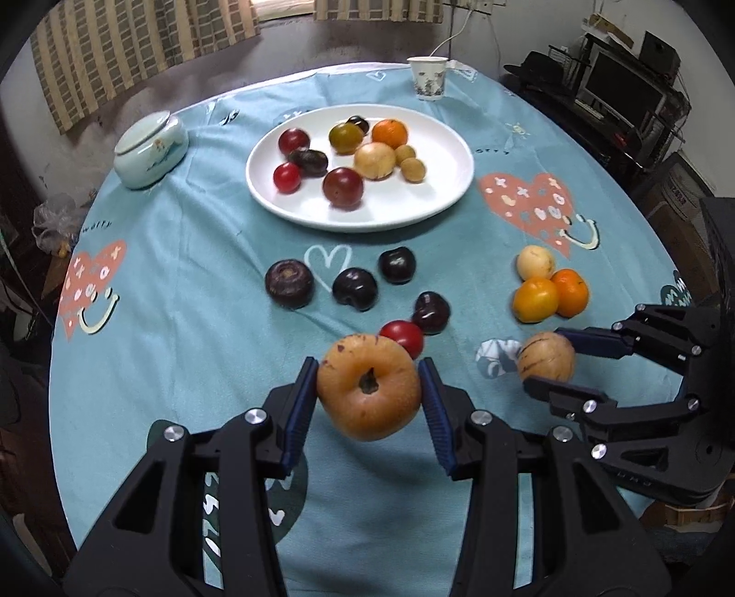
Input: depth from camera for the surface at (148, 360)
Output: approximately 7.5 in
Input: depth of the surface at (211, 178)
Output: approximately 12.1 in
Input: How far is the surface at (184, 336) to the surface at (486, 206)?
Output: approximately 12.9 in
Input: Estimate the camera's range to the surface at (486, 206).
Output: approximately 11.1 in
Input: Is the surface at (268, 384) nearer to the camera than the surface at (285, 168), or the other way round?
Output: the surface at (268, 384)
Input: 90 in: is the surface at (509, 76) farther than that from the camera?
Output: no
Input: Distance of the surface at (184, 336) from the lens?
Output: approximately 8.1 in
